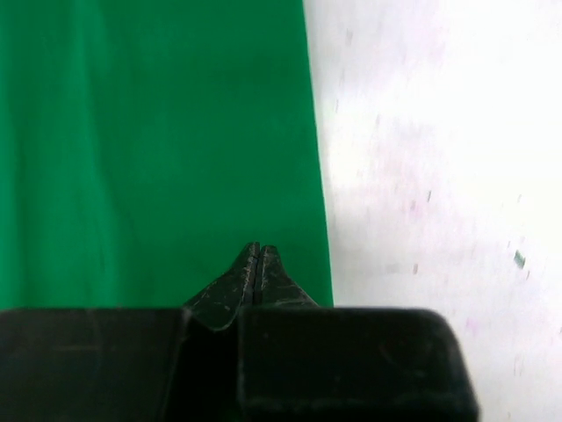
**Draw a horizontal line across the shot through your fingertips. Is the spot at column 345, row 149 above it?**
Yes.

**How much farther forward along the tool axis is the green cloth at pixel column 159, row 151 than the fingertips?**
Roughly 5.4 centimetres.

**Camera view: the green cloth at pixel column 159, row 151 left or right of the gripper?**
That's left.

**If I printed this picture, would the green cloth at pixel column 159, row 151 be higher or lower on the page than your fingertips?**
In the picture, the green cloth at pixel column 159, row 151 appears higher than the fingertips.

